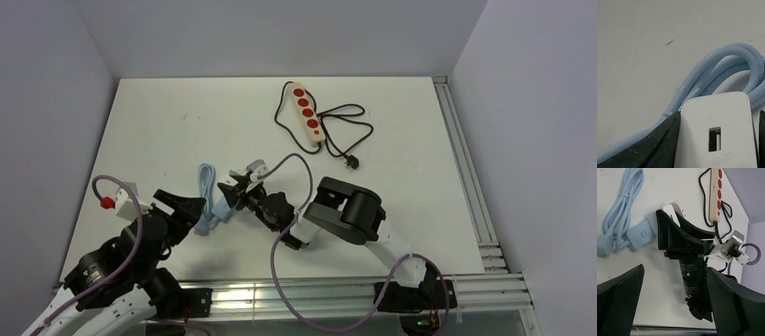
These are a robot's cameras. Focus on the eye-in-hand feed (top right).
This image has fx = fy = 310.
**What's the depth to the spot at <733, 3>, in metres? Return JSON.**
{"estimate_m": 0.404}

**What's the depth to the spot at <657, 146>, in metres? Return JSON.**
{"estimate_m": 0.109}

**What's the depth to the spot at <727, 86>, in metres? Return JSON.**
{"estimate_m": 0.292}

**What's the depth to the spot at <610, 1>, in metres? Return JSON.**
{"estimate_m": 0.575}

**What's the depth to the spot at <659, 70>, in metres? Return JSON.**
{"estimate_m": 0.366}

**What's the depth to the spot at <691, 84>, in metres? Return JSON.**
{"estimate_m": 0.262}

